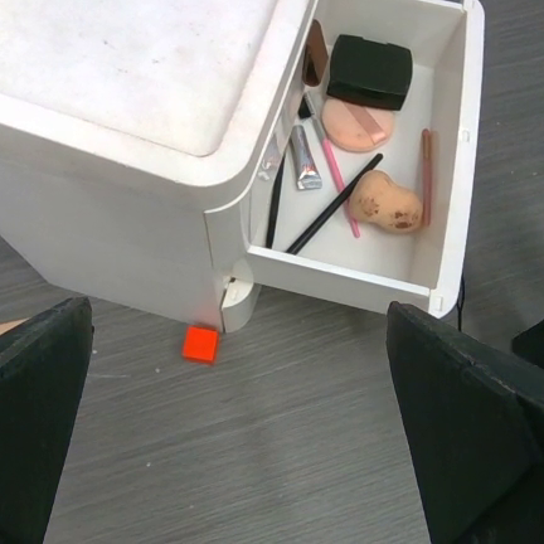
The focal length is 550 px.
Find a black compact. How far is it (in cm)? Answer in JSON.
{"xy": [370, 66], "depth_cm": 43.6}
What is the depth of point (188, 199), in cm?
24.7
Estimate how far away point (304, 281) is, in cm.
35.3
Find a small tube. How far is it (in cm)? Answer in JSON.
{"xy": [307, 178], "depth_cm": 42.0}
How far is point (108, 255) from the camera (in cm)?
35.9
